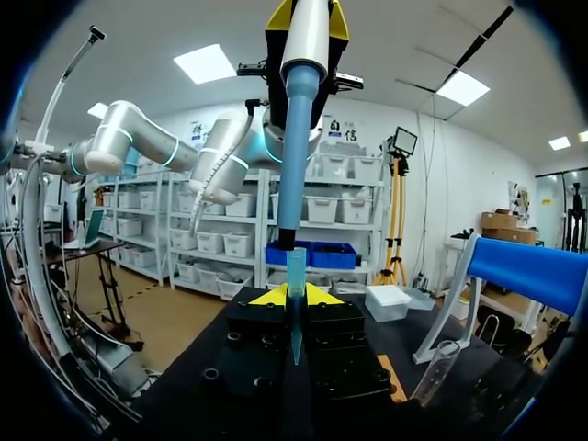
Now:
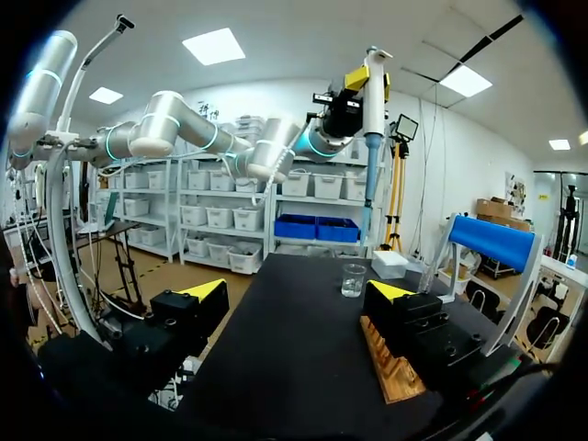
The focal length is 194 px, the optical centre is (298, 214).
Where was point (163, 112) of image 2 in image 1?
[115, 123]
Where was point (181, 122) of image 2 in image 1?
[133, 135]
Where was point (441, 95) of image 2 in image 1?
[439, 106]
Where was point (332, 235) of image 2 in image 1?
[327, 262]
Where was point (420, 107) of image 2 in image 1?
[418, 122]
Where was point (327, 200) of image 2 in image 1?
[322, 224]
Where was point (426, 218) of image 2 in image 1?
[430, 238]
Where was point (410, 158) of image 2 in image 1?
[410, 175]
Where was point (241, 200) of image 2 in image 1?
[231, 225]
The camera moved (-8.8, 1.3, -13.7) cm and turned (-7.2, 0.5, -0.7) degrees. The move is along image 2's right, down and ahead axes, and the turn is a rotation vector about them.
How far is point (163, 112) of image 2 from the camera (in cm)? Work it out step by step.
Same point in image 1: (115, 123)
Lens distortion: too large to triangulate
Depth ≈ 36.0 cm
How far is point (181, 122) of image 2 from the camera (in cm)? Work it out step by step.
Same point in image 1: (133, 135)
Lens distortion: too large to triangulate
Depth ≈ 43.8 cm
